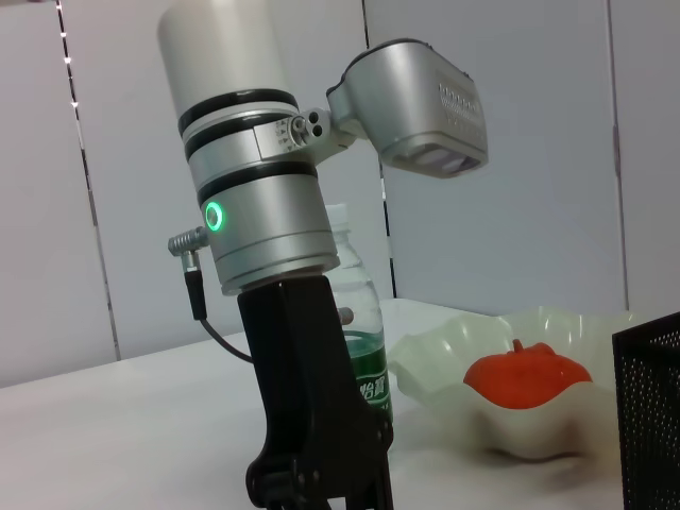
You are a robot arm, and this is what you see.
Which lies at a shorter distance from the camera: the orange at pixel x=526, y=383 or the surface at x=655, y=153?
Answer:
orange at pixel x=526, y=383
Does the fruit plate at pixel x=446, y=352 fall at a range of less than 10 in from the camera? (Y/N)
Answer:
N
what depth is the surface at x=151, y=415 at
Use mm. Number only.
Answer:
585
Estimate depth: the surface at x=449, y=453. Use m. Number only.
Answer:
0.441
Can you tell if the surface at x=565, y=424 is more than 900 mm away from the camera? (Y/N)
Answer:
N
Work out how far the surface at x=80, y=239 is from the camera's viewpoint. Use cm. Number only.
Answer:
80.2
